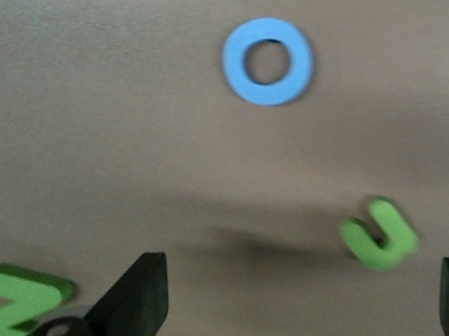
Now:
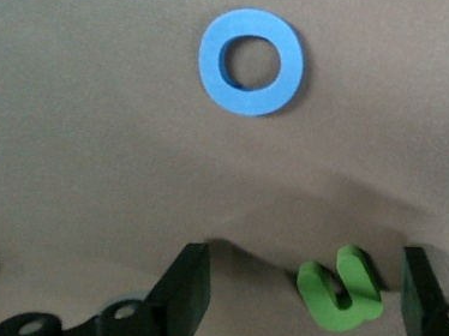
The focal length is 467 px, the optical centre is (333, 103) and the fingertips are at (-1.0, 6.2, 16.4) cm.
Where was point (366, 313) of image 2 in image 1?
[407, 247]
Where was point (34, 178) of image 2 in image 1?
[92, 200]
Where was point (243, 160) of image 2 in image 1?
[271, 144]
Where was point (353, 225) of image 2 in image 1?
[380, 179]
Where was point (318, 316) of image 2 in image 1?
[363, 257]
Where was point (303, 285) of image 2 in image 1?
[344, 234]
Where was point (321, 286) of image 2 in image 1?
[360, 232]
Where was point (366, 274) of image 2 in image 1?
[397, 213]
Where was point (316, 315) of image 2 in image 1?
[361, 257]
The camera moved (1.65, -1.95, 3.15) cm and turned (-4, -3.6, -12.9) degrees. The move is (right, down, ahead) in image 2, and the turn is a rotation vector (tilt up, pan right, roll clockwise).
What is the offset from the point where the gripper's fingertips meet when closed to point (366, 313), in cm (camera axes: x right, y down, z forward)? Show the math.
Match in image 1: (407, 247)
Lens distortion: small
With the camera's turn undone = (407, 247) rotated by (4, 3.6, 12.9) degrees = (405, 229)
Parallax in y = 229 - 313 = -84 px
Pixels from centre = 229 - 103 = 126 px
Depth = (focal length · move down - pixels from centre · move ahead) / parallax = (467 · (-1.95) - 126 · 3.15) / (-84) = (-910.65 - 396.9) / (-84) = -1307.55 / (-84) = 15.6 cm
Right of the camera = (x - centre x) · depth / focal length = (366 - 333) · 15.6 / 467 = 1.1 cm
Down from the camera = (y - centre y) · depth / focal length = (313 - 103) · 15.6 / 467 = 7.0 cm
Offset = (right, down, depth) - fingertips = (1.1, 7.0, 15.6) - (-1.0, 6.2, 16.4) = (2.1, 0.8, -0.8) cm
Between the fingers? maybe
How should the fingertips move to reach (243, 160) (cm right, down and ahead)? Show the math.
Match in image 1: (271, 144)
Lens distortion: small
With the camera's turn undone = (271, 144) rotated by (4, 3.6, 12.9) degrees = (297, 100)
Parallax in y = 100 - 160 = -60 px
Pixels from centre = 100 - 103 = -3 px
Depth = (focal length · move down - pixels from centre · move ahead) / parallax = (467 · (-1.95) - (-3) · 3.15) / (-60) = (-910.65 - (-9.45)) / (-60) = -901.2 / (-60) = 15.0 cm
Right of the camera = (x - centre x) · depth / focal length = (243 - 333) · 15.0 / 467 = -2.9 cm
Down from the camera = (y - centre y) · depth / focal length = (160 - 103) · 15.0 / 467 = 1.8 cm
Offset = (right, down, depth) - fingertips = (-2.9, 1.8, 15.0) - (-1.0, 6.2, 16.4) = (-1.9, -4.4, -1.4) cm
Between the fingers? no
